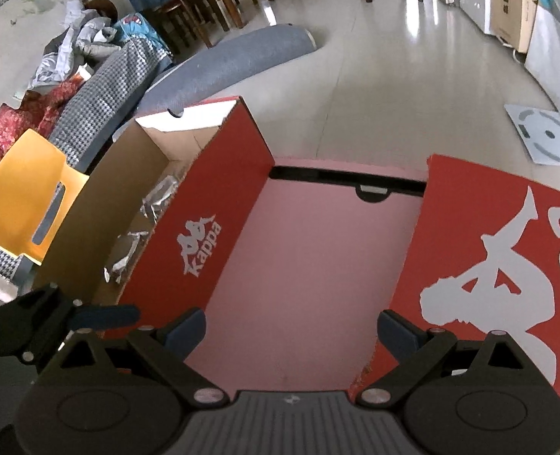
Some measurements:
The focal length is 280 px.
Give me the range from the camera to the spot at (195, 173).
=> 0.263 metres
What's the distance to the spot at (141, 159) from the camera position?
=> 0.438 metres
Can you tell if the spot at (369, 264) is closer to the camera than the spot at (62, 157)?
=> Yes
